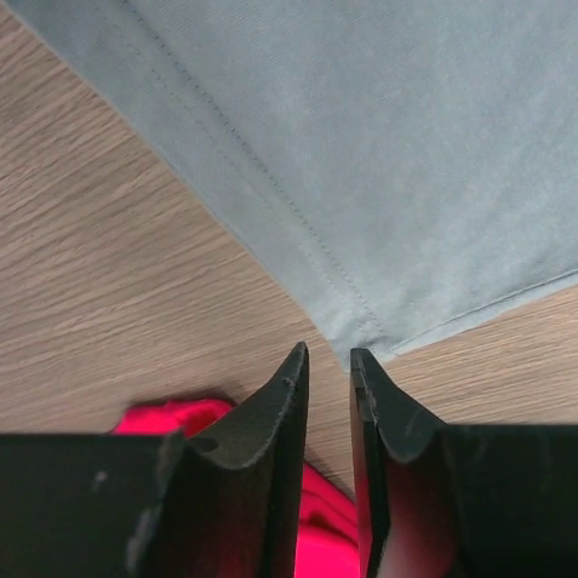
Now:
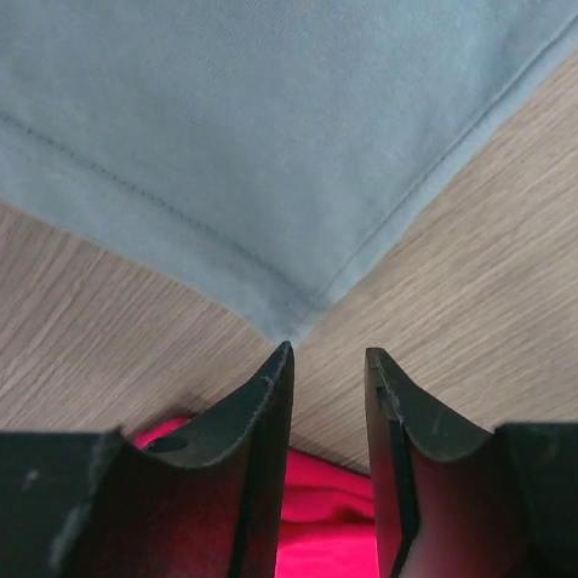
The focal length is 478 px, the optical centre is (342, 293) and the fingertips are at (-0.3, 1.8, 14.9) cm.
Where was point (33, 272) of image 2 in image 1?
[174, 249]
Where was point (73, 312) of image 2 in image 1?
[184, 289]
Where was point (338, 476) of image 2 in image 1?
[320, 485]
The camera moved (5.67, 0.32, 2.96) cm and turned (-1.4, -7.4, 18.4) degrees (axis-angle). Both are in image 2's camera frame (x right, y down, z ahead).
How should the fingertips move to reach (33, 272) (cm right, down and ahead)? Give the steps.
In image 1: (174, 249)
Lens distortion: small
Corrected for the turn = (174, 249) rotated by (1.4, 7.4, -18.4) degrees = (233, 283)
Parallax in x = 233 - 33 = 200 px
Pixels from centre = 233 - 342 = -109 px
Depth = (focal length * move right - pixels from centre * move ahead) / parallax = (478 * 5.67 - (-109) * 2.96) / 200 = (2710.26 - (-322.64)) / 200 = 3032.9 / 200 = 15.2 cm
Right of the camera ~ -10.0 cm
Down from the camera ~ -0.7 cm
Offset = (right, down, depth) - fingertips = (-10.0, -0.7, 15.2) - (-0.3, 1.8, 14.9) = (-9.7, -2.5, 0.3) cm
If I closed now, would that point be between the fingertips? no
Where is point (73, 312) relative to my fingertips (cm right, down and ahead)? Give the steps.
In image 1: (184, 289)
Lens distortion: small
Corrected for the turn = (184, 289) rotated by (1.4, 7.4, -18.4) degrees = (254, 317)
Parallax in x = 254 - 73 = 181 px
Pixels from centre = 254 - 342 = -88 px
Depth = (focal length * move right - pixels from centre * move ahead) / parallax = (478 * 5.67 - (-88) * 2.96) / 181 = (2710.26 - (-260.48)) / 181 = 2970.74 / 181 = 16.4 cm
Right of the camera ~ -9.4 cm
Down from the camera ~ 0.6 cm
Offset = (right, down, depth) - fingertips = (-9.4, 0.6, 16.4) - (-0.3, 1.8, 14.9) = (-9.1, -1.2, 1.5) cm
If I closed now, would that point be between the fingertips? no
